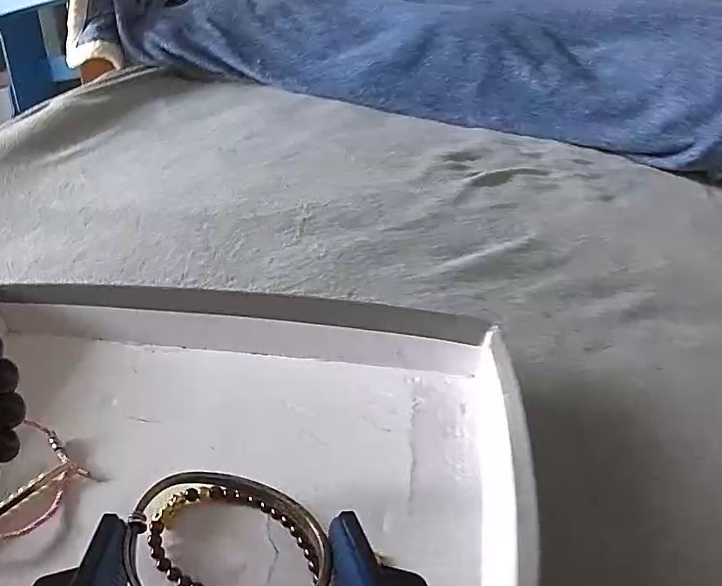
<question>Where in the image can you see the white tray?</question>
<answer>(x=232, y=333)</answer>
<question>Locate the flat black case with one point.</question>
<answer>not in frame</answer>
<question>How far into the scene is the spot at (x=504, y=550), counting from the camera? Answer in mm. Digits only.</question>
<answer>174</answer>
